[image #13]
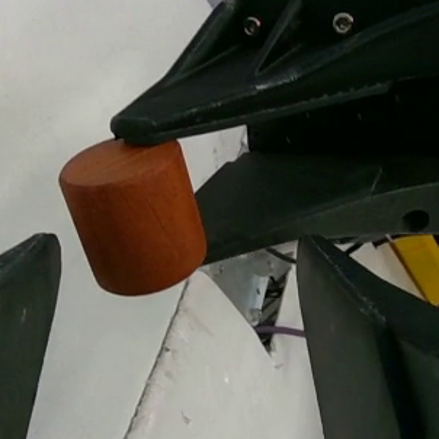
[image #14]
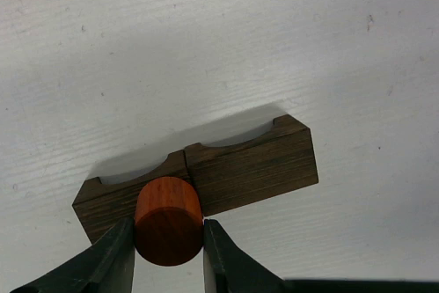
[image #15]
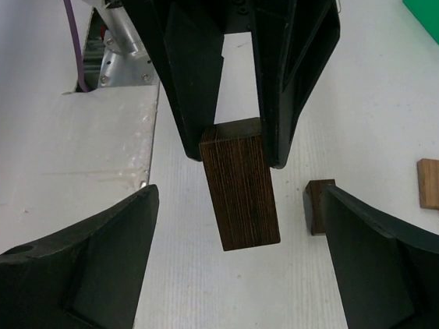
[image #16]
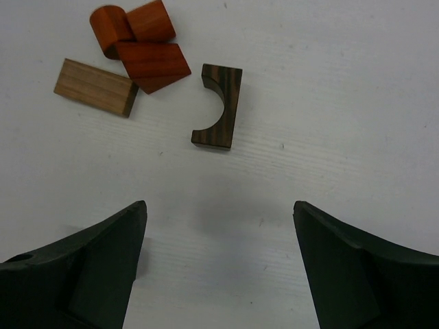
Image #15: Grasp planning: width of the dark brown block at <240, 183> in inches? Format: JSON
{"estimate_in": 1.2}

